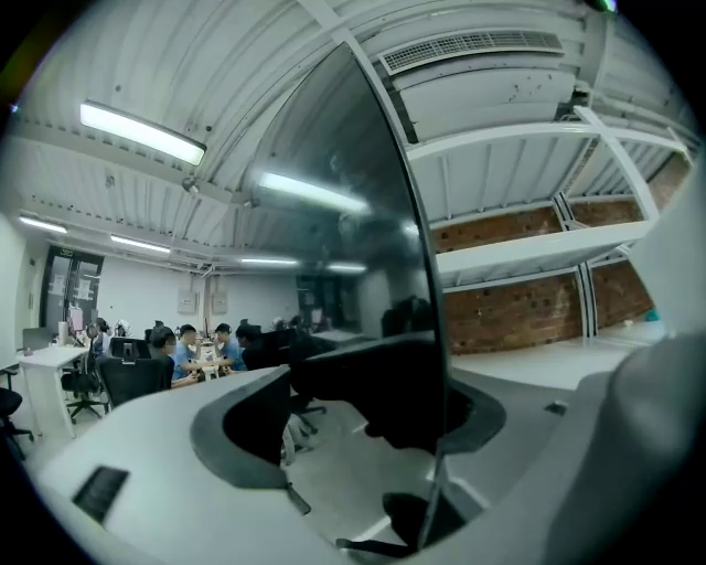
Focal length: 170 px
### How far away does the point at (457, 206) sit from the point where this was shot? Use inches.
approximately 31.8 in

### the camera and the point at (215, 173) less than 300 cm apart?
yep

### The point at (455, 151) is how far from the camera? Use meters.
approximately 0.451 m

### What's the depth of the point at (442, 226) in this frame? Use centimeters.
approximately 97.9 cm

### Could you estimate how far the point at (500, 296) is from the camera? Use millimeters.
approximately 776 mm

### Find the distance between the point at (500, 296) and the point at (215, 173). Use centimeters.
approximately 278.7 cm

